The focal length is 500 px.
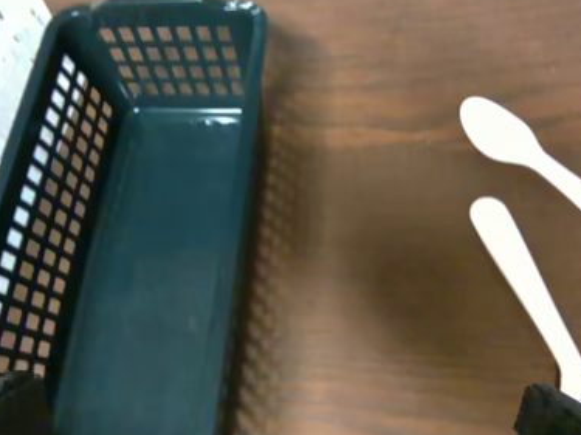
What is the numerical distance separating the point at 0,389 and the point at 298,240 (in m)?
0.234

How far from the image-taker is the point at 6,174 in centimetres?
24.8

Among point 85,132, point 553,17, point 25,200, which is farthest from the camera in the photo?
point 553,17

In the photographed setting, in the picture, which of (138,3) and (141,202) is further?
(141,202)

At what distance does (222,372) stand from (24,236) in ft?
0.431

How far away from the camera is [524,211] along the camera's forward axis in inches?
11.97

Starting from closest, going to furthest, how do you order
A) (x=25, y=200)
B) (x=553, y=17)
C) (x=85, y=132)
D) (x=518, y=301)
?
(x=25, y=200) < (x=518, y=301) < (x=85, y=132) < (x=553, y=17)

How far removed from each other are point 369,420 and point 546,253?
0.140 metres

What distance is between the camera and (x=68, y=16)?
0.284 m

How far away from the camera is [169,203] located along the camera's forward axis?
32.9 cm

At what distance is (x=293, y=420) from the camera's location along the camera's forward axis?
270mm

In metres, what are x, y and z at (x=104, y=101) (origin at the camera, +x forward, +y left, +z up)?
(0.328, 0.122, 0.076)

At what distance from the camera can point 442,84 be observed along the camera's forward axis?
346mm

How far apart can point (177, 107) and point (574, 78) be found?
0.874 feet

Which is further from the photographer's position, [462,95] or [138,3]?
[462,95]

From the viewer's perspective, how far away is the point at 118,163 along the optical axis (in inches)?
13.42

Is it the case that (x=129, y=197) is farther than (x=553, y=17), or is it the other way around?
(x=553, y=17)

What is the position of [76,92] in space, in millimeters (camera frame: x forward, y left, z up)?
(310, 133, 78)

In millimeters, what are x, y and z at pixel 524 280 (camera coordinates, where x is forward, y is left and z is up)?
(287, -132, -36)

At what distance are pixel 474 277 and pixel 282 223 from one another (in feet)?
0.388

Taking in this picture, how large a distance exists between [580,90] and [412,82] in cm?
10.7

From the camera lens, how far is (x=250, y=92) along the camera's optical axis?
0.264 m

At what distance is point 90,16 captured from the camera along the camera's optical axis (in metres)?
0.285
